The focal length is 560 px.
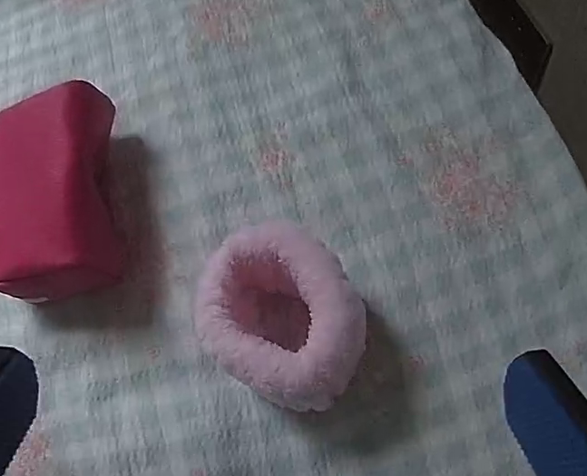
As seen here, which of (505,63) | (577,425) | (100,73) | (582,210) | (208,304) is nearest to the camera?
(577,425)

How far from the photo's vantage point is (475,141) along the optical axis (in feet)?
0.844

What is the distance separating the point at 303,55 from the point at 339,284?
0.144m

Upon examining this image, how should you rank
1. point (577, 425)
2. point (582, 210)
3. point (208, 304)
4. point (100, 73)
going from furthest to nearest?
1. point (100, 73)
2. point (582, 210)
3. point (208, 304)
4. point (577, 425)

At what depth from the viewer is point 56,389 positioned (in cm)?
24.9

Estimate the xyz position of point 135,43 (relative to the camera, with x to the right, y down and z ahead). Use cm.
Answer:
(-9.4, -11.6, 31.0)

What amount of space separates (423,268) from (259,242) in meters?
0.080

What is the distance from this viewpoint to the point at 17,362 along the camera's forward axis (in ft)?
0.342

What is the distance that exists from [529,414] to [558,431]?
1.3 cm

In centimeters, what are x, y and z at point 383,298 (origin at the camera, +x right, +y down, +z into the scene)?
(4.0, 2.7, 24.5)

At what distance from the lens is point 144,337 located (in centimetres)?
25.1

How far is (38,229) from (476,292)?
19.6 centimetres

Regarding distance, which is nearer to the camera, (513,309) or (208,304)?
(208,304)

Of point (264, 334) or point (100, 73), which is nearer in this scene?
point (264, 334)

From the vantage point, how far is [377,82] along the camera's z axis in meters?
0.278

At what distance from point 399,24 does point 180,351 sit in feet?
0.669

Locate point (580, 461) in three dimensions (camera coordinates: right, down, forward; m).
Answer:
(0.050, 0.039, 0.082)

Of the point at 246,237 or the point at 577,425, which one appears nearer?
the point at 577,425

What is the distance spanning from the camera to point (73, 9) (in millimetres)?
328

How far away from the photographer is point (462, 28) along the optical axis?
27.4 centimetres

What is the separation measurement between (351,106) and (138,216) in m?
0.121

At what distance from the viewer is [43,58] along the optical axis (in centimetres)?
31.7

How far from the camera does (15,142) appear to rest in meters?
0.245
